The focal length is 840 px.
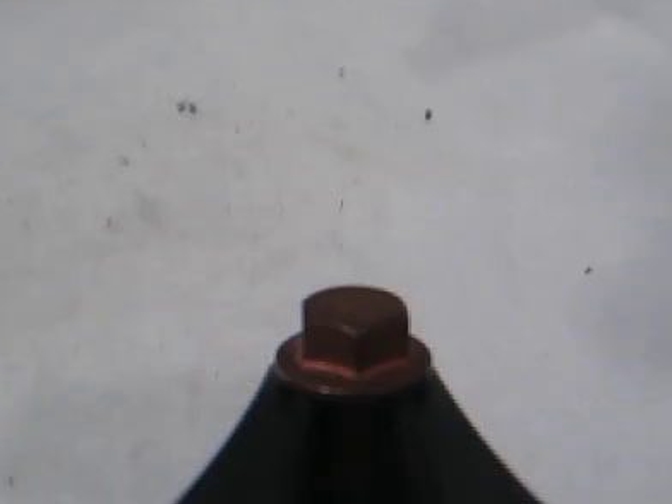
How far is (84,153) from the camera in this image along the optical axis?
1.141 feet

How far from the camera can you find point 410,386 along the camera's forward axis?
0.105 meters

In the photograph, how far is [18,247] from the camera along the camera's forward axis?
0.320 metres

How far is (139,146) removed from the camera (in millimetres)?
352

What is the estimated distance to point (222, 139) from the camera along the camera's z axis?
1.170ft

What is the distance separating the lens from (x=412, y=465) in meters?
0.091

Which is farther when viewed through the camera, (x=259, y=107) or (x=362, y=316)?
(x=259, y=107)

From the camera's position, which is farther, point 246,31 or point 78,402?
point 246,31

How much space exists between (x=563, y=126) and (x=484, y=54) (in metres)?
0.055

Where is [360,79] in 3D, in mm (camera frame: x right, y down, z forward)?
(11, -79, 382)

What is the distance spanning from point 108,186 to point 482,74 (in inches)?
6.94

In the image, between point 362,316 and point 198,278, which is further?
point 198,278

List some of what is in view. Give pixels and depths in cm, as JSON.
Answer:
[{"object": "bolt", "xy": [352, 338], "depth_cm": 10.2}]

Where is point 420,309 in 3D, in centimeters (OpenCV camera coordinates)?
(3.1, 2.1, 31.5)

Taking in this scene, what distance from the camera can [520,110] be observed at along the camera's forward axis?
37.7 centimetres

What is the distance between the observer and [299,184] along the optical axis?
0.345 m

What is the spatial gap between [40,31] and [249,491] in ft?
1.156

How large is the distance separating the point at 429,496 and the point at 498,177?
282 mm
